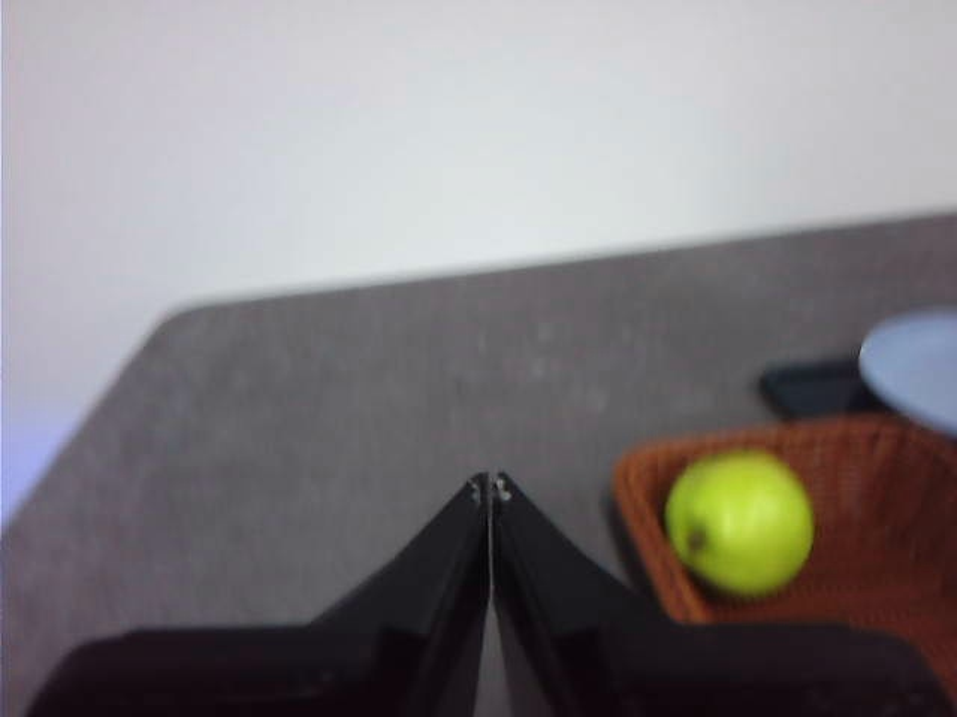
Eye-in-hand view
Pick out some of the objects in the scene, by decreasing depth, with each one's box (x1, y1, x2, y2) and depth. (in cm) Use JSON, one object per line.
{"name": "light blue plate", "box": [860, 308, 957, 438], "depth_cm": 56.9}
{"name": "black plastic object", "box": [760, 357, 888, 418], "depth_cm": 55.8}
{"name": "brown tray", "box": [615, 415, 957, 701], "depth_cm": 41.7}
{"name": "green apple", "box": [665, 450, 813, 598], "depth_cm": 34.0}

